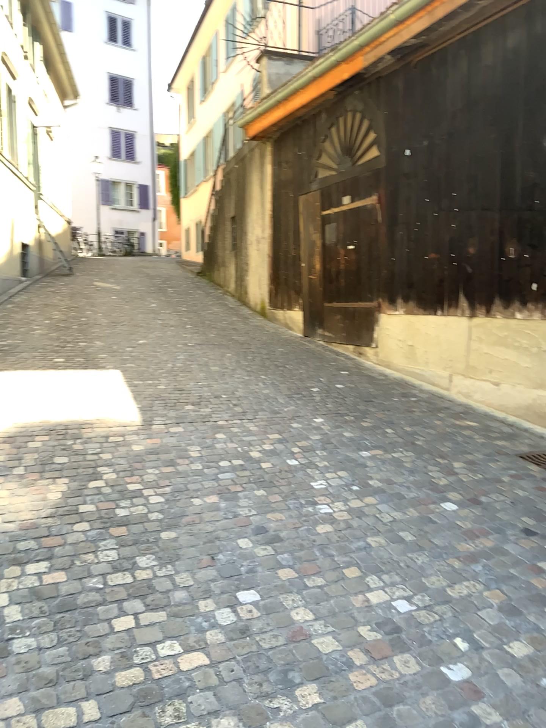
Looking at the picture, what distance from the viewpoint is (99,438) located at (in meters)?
4.38

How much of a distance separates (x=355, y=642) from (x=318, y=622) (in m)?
0.18

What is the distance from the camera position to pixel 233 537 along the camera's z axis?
3127 millimetres

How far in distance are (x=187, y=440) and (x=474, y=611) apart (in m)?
2.43

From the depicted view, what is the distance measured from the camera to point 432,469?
4203 mm

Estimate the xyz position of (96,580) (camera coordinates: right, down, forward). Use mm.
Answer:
(-787, 968, 2686)

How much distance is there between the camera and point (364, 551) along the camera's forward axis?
10.1ft

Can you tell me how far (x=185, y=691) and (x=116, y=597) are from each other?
628mm

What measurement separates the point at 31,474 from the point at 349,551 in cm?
198

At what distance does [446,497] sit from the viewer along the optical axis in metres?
3.76

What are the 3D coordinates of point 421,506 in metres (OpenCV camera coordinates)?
(0.88, 0.86, 3.63)

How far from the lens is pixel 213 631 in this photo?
240 cm

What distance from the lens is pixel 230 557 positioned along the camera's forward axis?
2934mm

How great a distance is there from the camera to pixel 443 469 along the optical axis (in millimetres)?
4211

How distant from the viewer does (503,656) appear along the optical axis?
2.35m

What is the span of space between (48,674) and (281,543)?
1292 mm

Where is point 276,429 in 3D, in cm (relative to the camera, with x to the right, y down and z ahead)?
(1, 54, 485)
